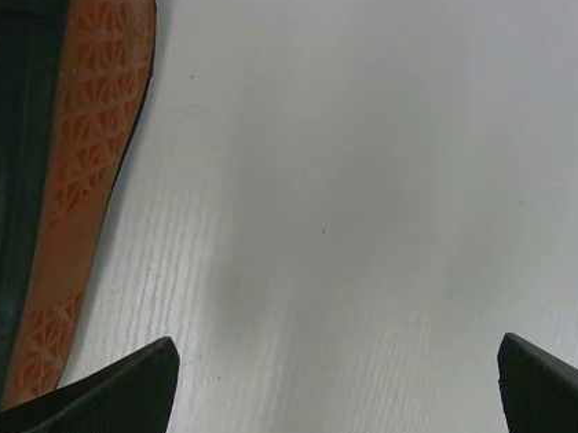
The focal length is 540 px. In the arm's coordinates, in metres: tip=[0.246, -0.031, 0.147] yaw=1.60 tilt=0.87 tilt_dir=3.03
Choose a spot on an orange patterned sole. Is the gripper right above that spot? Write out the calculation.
Orange patterned sole: at (106, 58)
Spot straight below the gripper: (294, 310)
Offset right in the image ≈ -0.077 m
Offset up in the image ≈ 0.104 m
Image right, in the arm's axes = (cos(yaw), sin(yaw)) = (cos(1.60), sin(1.60)) = (-0.029, 1.000)
Image up, in the arm's axes = (-sin(yaw), cos(yaw)) = (-1.000, -0.029)
Move = offset right × image right + offset up × image up = -0.077 × (-0.029, 1.000) + 0.104 × (-1.000, -0.029) = (-0.102, -0.080) m
Target = tip + move = (0.246, -0.031) + (-0.102, -0.080) = (0.144, -0.111) m
Distance to move = √((-0.102)² + (-0.080)²) = 0.130 m
Lined up (within 0.02 m)? 0.130 ≥ 0.02, so no
